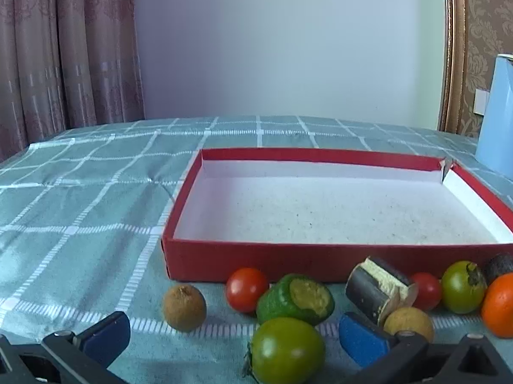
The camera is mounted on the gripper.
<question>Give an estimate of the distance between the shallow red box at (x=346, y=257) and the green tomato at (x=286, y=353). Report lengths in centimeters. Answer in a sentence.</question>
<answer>A straight line from the shallow red box at (x=346, y=257) to the green tomato at (x=286, y=353) would be 8.9 centimeters long.</answer>
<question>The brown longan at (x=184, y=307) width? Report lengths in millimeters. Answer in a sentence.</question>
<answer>The true width of the brown longan at (x=184, y=307) is 25 millimeters.</answer>
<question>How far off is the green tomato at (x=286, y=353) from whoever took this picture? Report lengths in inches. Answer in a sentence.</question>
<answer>From where the picture was taken, the green tomato at (x=286, y=353) is about 5.0 inches away.</answer>
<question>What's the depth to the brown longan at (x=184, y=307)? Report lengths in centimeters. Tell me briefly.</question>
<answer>The brown longan at (x=184, y=307) sits 16.5 centimeters from the camera.</answer>
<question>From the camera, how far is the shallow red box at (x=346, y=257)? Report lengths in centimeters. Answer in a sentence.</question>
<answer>From the lens, the shallow red box at (x=346, y=257) is about 19.3 centimeters away.</answer>
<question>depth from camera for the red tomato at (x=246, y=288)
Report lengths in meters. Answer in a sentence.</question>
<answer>From the lens, the red tomato at (x=246, y=288) is about 0.181 meters away.</answer>
